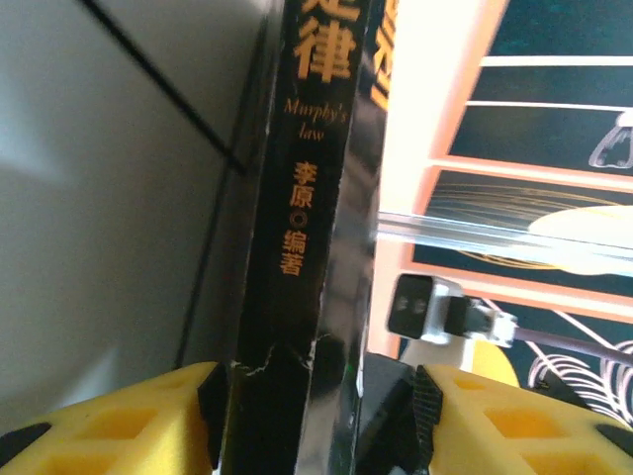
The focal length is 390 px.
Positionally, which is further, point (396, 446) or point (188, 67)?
point (396, 446)

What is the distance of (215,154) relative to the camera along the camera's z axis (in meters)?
0.146

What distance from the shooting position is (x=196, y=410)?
0.072 meters

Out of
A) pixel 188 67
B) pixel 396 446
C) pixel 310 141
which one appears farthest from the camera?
pixel 396 446

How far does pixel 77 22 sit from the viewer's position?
0.079 meters

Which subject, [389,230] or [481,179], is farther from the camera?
[389,230]

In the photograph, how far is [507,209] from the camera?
0.568 metres

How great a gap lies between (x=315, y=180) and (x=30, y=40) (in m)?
0.058

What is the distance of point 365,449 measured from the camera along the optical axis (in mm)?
195

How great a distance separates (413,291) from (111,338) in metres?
0.184

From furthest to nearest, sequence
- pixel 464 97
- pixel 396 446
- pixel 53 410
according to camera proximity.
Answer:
1. pixel 464 97
2. pixel 396 446
3. pixel 53 410

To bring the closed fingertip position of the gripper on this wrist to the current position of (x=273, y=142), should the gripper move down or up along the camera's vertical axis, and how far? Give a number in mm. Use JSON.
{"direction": "up", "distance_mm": 50}

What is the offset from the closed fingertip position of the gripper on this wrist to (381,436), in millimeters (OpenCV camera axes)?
(33, 66, 104)

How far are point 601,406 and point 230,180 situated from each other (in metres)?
0.726

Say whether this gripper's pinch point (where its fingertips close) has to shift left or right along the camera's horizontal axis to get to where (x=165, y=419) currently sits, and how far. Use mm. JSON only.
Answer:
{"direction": "left", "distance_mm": 26}

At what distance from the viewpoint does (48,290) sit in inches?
3.27

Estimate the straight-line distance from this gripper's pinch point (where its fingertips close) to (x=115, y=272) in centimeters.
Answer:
6.0

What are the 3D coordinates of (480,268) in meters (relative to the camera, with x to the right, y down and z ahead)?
(0.292, 0.051, 0.687)

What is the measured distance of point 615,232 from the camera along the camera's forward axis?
57.7 cm

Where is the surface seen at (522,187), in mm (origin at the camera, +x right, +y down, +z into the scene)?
(259, -65, 483)

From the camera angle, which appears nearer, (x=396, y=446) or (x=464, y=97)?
(x=396, y=446)

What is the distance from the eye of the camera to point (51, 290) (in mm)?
84

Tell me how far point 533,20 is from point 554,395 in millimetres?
224

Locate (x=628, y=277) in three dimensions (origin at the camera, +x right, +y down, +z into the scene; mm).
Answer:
(525, 63, 647)

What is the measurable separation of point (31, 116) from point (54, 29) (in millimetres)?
18

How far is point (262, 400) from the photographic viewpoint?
0.215ft
